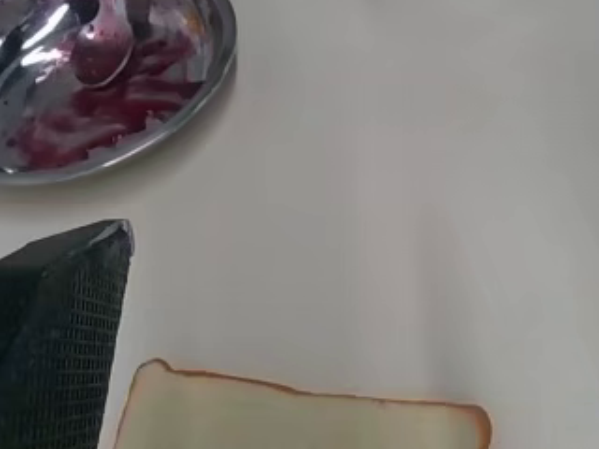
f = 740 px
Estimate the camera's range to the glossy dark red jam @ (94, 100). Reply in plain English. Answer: Seen from the camera, the glossy dark red jam @ (94, 100) lies at a depth of 32.0 centimeters.
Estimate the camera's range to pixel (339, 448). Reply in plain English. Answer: Seen from the camera, pixel (339, 448) lies at a depth of 20.6 centimeters.
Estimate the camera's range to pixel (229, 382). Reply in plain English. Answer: Seen from the camera, pixel (229, 382) lies at a depth of 22.2 centimeters.
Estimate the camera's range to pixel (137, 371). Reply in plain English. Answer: Seen from the camera, pixel (137, 371) lies at a depth of 23.1 centimeters.
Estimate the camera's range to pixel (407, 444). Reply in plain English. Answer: Seen from the camera, pixel (407, 444) lies at a depth of 20.4 centimeters.
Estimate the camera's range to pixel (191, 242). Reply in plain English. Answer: Seen from the camera, pixel (191, 242) lies at a depth of 26.9 centimeters.
